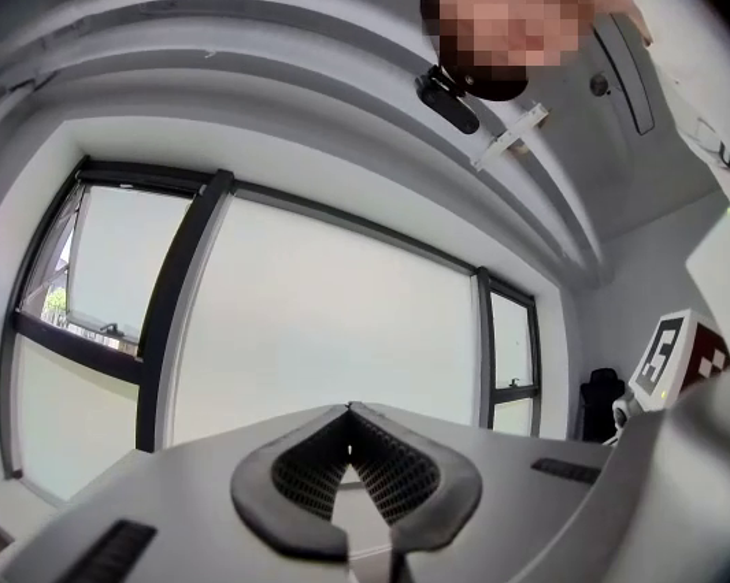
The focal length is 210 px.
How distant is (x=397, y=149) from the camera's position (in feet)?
3.016

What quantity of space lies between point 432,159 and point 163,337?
4.532 ft

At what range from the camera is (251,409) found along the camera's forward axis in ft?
2.062

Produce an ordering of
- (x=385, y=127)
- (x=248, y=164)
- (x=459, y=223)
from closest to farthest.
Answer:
(x=248, y=164) → (x=385, y=127) → (x=459, y=223)

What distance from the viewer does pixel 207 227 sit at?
67.6 centimetres

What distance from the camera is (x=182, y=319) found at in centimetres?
59.0

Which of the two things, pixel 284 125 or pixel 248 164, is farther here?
pixel 248 164

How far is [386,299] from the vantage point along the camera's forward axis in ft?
3.450

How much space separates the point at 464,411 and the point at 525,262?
42.49 inches

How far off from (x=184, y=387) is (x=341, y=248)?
91.4 centimetres

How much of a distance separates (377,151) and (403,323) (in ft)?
2.758

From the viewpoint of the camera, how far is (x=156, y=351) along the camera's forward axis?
46.9 centimetres

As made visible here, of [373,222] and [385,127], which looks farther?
[373,222]

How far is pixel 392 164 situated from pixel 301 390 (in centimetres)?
104.5

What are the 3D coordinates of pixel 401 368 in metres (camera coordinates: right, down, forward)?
(0.186, 0.379, 0.974)

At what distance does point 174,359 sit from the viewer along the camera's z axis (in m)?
0.541

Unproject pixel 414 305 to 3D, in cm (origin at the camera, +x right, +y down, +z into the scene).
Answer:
(27.1, 7.7, 112.4)

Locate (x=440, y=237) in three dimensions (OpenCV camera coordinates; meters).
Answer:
(0.437, -0.315, 1.163)

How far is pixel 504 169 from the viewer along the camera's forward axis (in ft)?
2.875

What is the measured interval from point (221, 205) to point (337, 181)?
522mm

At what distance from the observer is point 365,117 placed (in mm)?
770

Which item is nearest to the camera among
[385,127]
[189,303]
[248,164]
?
[189,303]

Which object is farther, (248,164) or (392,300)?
(392,300)
